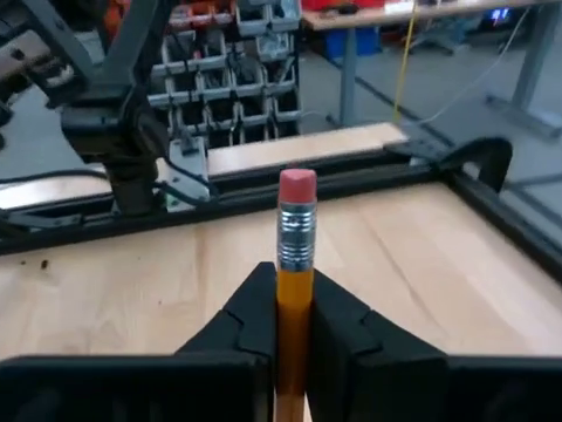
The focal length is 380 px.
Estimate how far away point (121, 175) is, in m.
0.41
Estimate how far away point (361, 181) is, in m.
0.45
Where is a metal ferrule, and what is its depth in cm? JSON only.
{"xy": [295, 245], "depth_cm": 7.6}
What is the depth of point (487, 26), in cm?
356.7
